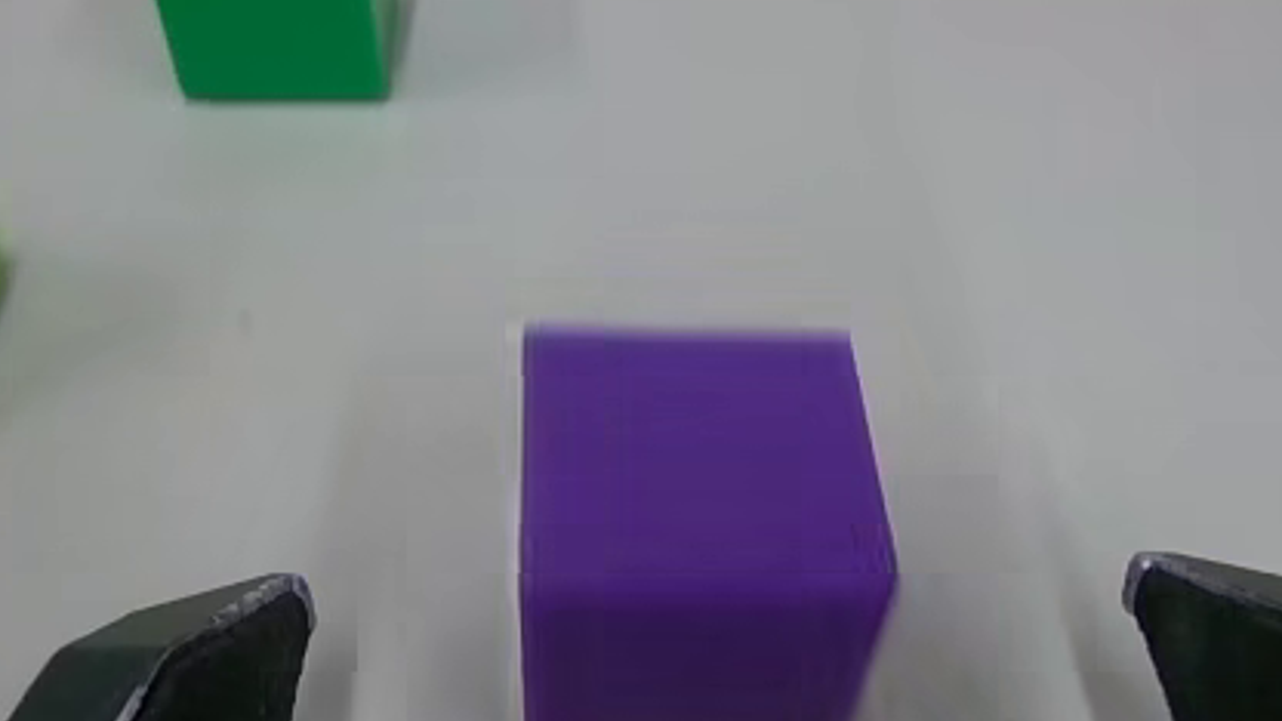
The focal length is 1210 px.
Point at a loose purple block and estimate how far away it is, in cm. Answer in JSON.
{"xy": [707, 537], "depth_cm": 9.0}
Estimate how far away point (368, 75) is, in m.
0.17
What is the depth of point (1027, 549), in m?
0.12
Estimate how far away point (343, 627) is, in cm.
11.5
